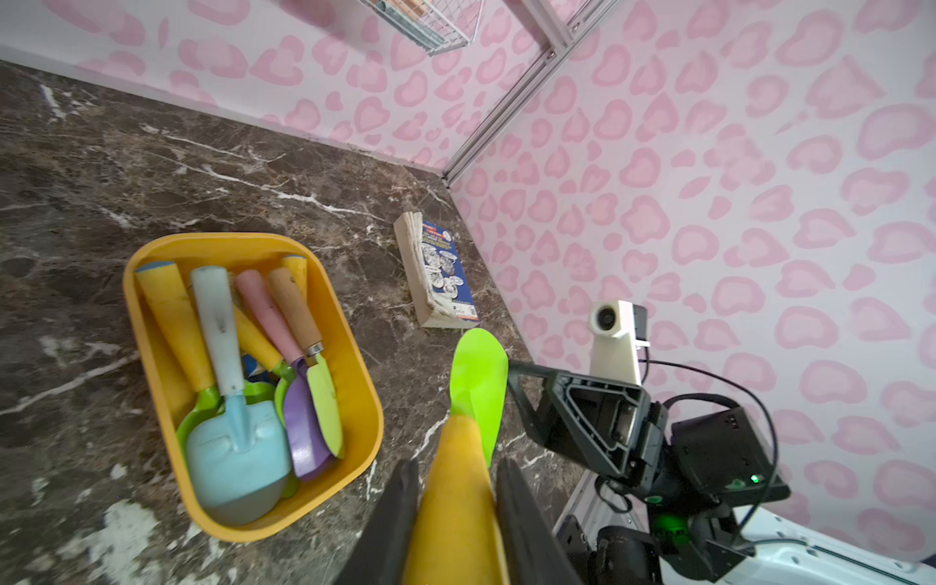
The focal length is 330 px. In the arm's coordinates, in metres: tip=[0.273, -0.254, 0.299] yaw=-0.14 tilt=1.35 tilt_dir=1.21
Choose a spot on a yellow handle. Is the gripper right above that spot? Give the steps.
Yellow handle: pixel (456, 545)
Going straight down, the gripper lands at: (185, 578)
Error right in the image ~ -0.018 m (measured parallel to the ground, though from here the point appears right of the landing spot)
Error up in the image ~ -0.020 m (measured parallel to the ground, though from here the point appears above the landing spot)
Image right, in the arm's axes = (cos(yaw), sin(yaw)) = (cos(-0.14), sin(-0.14)) = (0.990, -0.140)
Image up, in the arm's axes = (-sin(yaw), cos(yaw)) = (0.140, 0.990)
Move = error right * image right + error up * image up = -0.018 * (0.990, -0.140) + (-0.020) * (0.140, 0.990) = (-0.021, -0.017) m
Goal = tip + move = (0.273, -0.254) + (-0.021, -0.017) = (0.252, -0.271) m
Distance to move = sqrt((-0.021)**2 + (-0.017)**2) = 0.027 m
Lined up (within 0.02 m)? 0.027 >= 0.02, so no
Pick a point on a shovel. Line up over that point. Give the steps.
Shovel: pixel (310, 452)
Going straight down, the gripper lands at: (185, 578)
Error right in the image ~ 0.046 m
Error up in the image ~ 0.083 m
Image right, in the arm's axes = (cos(yaw), sin(yaw)) = (cos(-0.14), sin(-0.14)) = (0.990, -0.140)
Image up, in the arm's axes = (-sin(yaw), cos(yaw)) = (0.140, 0.990)
Move = error right * image right + error up * image up = 0.046 * (0.990, -0.140) + 0.083 * (0.140, 0.990) = (0.057, 0.076) m
Goal = tip + move = (0.273, -0.254) + (0.057, 0.076) = (0.330, -0.178) m
Distance to move = sqrt(0.057**2 + 0.076**2) = 0.095 m
Lined up before moving (within 0.02 m)? 0.095 >= 0.02, so no
